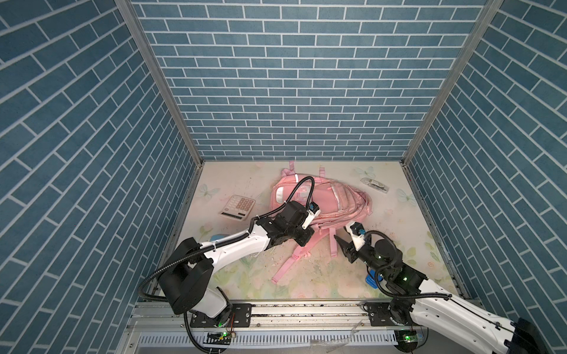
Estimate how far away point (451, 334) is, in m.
0.558
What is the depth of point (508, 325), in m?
0.457
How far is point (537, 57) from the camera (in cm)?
59.7
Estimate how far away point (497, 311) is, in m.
0.720
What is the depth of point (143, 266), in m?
0.814
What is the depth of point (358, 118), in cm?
106.3
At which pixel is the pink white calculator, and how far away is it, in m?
(237, 207), 1.011 m
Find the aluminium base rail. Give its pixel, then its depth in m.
(265, 318), 0.755 m
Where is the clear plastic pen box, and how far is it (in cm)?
(377, 185), 111.4 cm
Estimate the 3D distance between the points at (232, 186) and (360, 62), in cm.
80.6
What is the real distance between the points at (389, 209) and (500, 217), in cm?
39.4
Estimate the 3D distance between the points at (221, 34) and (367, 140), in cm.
83.0
